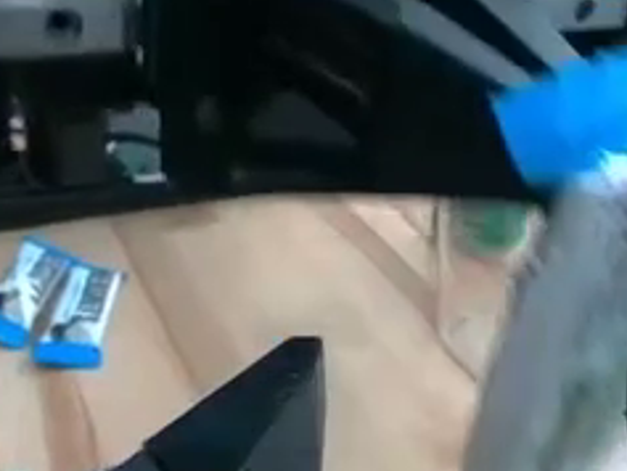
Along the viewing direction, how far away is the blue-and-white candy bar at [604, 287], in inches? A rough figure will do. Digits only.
5

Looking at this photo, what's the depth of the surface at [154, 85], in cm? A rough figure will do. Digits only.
15

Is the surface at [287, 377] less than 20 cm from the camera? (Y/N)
Y

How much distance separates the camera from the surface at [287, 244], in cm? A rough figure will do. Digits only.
58

